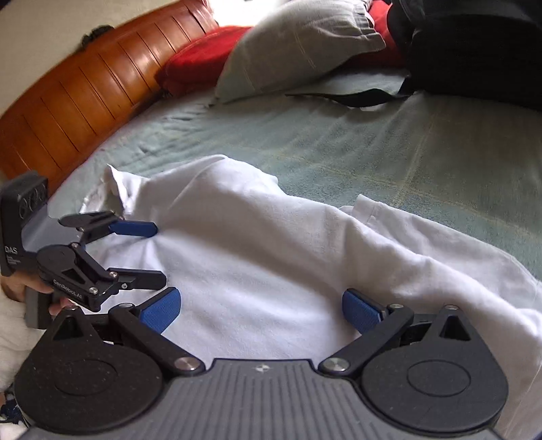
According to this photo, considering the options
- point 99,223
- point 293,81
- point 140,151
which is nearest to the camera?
point 99,223

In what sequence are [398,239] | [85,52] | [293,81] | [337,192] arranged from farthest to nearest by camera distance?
[85,52] > [293,81] > [337,192] > [398,239]

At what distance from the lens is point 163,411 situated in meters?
0.040

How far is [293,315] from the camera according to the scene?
145 mm

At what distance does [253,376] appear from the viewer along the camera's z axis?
0.175ft

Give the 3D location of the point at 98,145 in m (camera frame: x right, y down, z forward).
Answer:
(-0.822, -0.437, 1.017)

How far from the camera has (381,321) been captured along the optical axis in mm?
75

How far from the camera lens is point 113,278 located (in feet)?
0.587

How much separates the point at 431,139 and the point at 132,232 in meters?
0.352

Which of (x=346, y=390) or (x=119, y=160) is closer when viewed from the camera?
(x=346, y=390)

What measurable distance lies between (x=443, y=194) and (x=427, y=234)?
0.046 meters

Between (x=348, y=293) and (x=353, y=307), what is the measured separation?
10 millimetres

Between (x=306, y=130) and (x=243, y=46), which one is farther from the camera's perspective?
(x=243, y=46)

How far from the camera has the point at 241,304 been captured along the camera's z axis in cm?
16.5

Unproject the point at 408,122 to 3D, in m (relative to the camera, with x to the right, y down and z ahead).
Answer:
(0.171, -0.129, 0.240)

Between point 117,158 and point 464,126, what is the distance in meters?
0.793

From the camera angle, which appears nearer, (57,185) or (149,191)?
(149,191)

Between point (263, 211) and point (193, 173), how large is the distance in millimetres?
135

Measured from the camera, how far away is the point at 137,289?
0.712 feet

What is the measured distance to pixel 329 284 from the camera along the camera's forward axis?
0.144m

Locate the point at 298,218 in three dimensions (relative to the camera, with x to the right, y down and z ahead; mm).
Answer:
(24, -9, 167)

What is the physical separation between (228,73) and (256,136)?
31.1 cm

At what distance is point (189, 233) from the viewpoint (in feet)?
0.786
